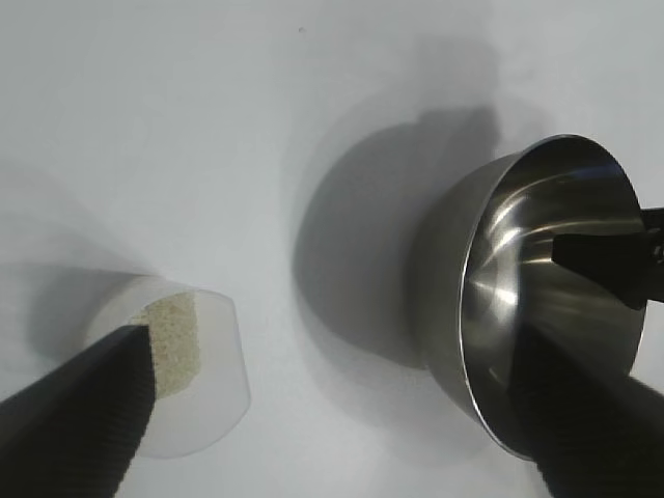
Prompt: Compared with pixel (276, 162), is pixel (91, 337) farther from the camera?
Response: No.

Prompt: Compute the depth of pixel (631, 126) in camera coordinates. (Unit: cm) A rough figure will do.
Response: 56

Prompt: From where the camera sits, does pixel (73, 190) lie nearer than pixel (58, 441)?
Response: No.

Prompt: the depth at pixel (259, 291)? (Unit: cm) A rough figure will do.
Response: 34

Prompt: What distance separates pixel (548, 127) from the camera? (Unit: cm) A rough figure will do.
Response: 48

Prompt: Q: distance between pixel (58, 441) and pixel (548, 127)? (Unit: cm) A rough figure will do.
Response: 48

